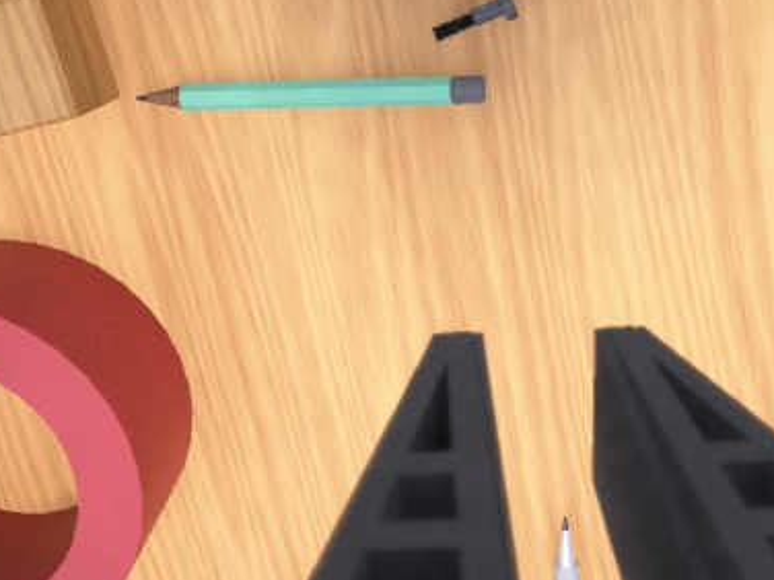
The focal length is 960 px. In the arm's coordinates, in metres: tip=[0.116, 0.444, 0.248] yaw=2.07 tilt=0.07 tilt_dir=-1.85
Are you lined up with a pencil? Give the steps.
Pencil: pixel (322, 93)
Going straight down, the gripper lands at: (491, 90)
Offset right in the image ≈ -0.047 m
Offset up in the image ≈ 0.002 m
Image right, in the arm's axes = (cos(yaw), sin(yaw)) = (cos(2.07), sin(2.07)) = (-0.479, 0.878)
Image up, in the arm's axes = (-sin(yaw), cos(yaw)) = (-0.878, -0.479)
Move = offset right × image right + offset up × image up = -0.047 × (-0.479, 0.878) + 0.002 × (-0.878, -0.479) = (0.021, -0.042) m
Target = tip + move = (0.116, 0.444) + (0.021, -0.042) = (0.137, 0.402) m
Length of the move = √(0.021² + (-0.042)²) = 0.047 m
Lined up (within 0.02 m)? 0.047 ≥ 0.02, so no
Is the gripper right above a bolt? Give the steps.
Bolt: pixel (480, 15)
Going straight down, the gripper lands at: (491, 90)
Offset right in the image ≈ -0.002 m
Offset up in the image ≈ 0.023 m
Image right, in the arm's axes = (cos(yaw), sin(yaw)) = (cos(2.07), sin(2.07)) = (-0.479, 0.878)
Image up, in the arm's axes = (-sin(yaw), cos(yaw)) = (-0.878, -0.479)
Move = offset right × image right + offset up × image up = -0.002 × (-0.479, 0.878) + 0.023 × (-0.878, -0.479) = (-0.019, -0.013) m
Target = tip + move = (0.116, 0.444) + (-0.019, -0.013) = (0.097, 0.431) m
Length of the move = √((-0.019)² + (-0.013)²) = 0.023 m
Lined up (within 0.02 m)? 0.023 ≥ 0.02, so no
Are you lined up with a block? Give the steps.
Block: pixel (17, 62)
Going straight down, the gripper lands at: (491, 90)
Offset right in the image ≈ -0.120 m
Offset up in the image ≈ 0.016 m
Image right, in the arm's axes = (cos(yaw), sin(yaw)) = (cos(2.07), sin(2.07)) = (-0.479, 0.878)
Image up, in the arm's axes = (-sin(yaw), cos(yaw)) = (-0.878, -0.479)
Move = offset right × image right + offset up × image up = -0.120 × (-0.479, 0.878) + 0.016 × (-0.878, -0.479) = (0.043, -0.113) m
Target = tip + move = (0.116, 0.444) + (0.043, -0.113) = (0.159, 0.331) m
Length of the move = √(0.043² + (-0.113)²) = 0.121 m
Lined up (within 0.02 m)? 0.121 ≥ 0.02, so no
